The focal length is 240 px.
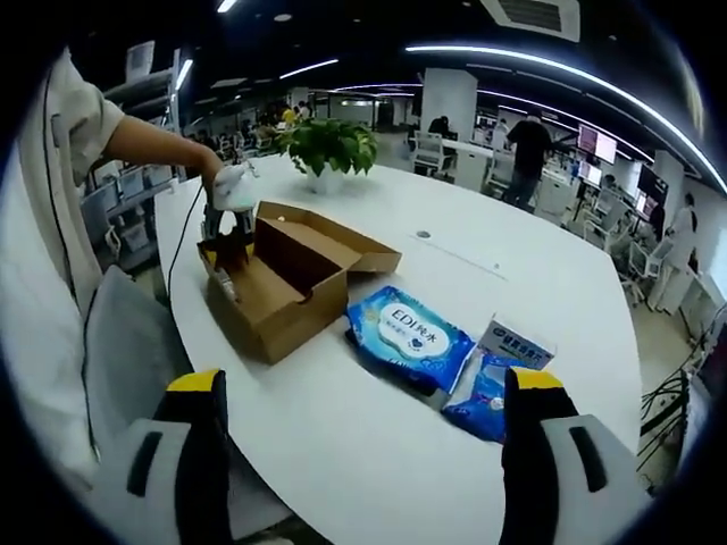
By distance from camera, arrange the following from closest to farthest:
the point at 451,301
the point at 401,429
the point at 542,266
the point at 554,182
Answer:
the point at 401,429, the point at 451,301, the point at 542,266, the point at 554,182

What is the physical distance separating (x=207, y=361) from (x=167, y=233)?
0.640 m

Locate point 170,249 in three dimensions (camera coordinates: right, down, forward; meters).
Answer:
(-0.590, -0.058, 0.550)

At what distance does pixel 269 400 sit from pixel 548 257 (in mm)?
767

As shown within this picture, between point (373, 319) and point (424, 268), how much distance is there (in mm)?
214

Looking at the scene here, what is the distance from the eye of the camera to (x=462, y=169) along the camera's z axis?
2.807 metres

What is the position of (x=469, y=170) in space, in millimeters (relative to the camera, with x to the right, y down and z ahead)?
(1383, -1286, 2753)

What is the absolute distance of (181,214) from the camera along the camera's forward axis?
77.4 centimetres

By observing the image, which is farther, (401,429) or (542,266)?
(542,266)

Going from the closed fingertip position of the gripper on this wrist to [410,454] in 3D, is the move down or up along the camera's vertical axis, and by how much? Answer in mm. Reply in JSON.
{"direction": "down", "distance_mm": 159}

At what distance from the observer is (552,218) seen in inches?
88.27

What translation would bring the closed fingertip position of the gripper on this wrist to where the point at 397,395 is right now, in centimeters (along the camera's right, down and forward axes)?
(3.0, 10.9, 14.8)

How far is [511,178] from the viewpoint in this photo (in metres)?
2.363

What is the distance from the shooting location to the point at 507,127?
12.721ft

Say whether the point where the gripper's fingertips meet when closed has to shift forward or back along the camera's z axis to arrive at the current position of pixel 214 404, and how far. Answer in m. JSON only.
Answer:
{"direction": "back", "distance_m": 0.060}

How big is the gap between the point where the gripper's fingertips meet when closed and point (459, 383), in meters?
0.185

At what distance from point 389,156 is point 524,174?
10.101 feet

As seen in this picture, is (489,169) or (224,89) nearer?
(489,169)

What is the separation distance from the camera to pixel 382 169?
1.232 metres

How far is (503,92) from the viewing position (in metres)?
3.730

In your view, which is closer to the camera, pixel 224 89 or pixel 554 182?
pixel 554 182

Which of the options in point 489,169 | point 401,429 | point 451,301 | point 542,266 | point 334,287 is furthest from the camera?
point 489,169

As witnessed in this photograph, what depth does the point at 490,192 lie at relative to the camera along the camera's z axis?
2.854 meters

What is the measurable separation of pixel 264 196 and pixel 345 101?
592.3cm

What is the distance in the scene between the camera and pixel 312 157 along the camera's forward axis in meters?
0.726

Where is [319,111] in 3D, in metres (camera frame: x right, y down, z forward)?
(-1.219, -4.249, 5.405)

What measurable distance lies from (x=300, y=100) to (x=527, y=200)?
6.072 meters
